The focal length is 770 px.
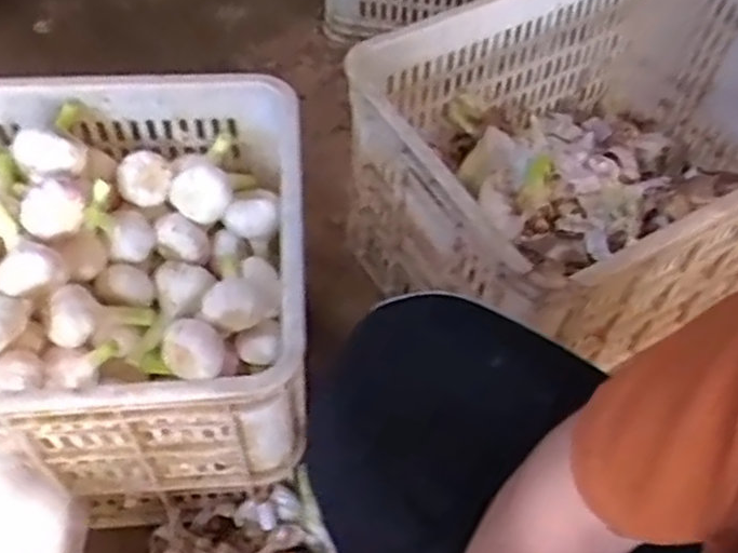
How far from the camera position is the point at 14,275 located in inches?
26.35

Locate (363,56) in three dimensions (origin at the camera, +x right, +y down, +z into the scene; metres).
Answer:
(-0.005, -0.224, 0.797)

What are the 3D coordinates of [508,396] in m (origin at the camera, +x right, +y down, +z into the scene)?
(0.079, 0.068, 0.434)

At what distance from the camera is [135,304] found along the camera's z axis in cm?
75.0

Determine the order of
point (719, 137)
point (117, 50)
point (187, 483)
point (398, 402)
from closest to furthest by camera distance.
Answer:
point (398, 402)
point (187, 483)
point (719, 137)
point (117, 50)

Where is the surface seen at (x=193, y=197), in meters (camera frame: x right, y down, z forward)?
(-0.173, -0.078, 0.771)

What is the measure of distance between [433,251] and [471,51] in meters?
0.25

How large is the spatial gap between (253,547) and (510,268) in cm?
37.3

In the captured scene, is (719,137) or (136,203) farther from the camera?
(719,137)

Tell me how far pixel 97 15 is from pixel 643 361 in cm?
119.5

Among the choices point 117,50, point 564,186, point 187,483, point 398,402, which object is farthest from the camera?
point 117,50

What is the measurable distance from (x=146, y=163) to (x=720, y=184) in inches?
28.07

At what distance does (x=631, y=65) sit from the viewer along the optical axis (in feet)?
3.39

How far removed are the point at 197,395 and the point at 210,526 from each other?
24.6cm

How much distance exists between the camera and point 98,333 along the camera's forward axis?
70.9 centimetres

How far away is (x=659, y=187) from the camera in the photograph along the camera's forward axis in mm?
963

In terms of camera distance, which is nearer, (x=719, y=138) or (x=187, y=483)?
(x=187, y=483)

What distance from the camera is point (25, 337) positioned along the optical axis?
2.288 feet

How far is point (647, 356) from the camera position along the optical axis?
0.31 metres

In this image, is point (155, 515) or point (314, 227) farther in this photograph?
point (314, 227)

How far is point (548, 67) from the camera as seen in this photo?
98.0 centimetres

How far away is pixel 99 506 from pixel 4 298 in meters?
0.24

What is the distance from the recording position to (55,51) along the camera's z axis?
127.2cm
